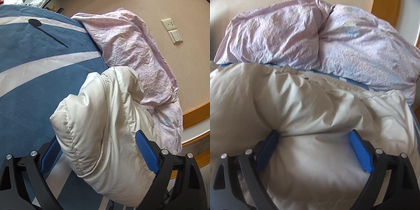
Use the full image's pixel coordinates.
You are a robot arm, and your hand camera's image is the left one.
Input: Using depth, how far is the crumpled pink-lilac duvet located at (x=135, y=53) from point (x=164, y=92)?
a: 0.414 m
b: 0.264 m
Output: b
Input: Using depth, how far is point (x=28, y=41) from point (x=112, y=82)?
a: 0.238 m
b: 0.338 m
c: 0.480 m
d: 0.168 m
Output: d
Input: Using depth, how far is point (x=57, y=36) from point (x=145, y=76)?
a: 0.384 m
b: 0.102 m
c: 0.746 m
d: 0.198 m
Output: a
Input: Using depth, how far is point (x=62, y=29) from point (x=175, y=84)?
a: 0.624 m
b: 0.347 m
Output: a
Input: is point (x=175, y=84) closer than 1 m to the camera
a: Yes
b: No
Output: a
